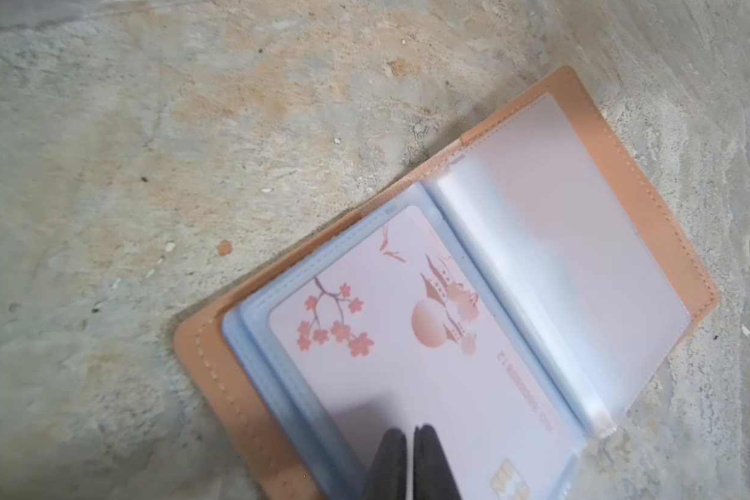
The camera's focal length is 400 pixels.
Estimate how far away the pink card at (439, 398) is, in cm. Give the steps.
True span ≈ 5.1 cm
Edge pixels: (358, 457), (514, 346)
Span in the image = √((514 − 358)² + (457 − 346)²) = 191 px
Depth = focal length × true span ÷ span in the image = 400 × 5.1 ÷ 191 = 10.7 cm
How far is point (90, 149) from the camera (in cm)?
9.4
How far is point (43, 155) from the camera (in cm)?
9.0
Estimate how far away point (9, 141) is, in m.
0.088
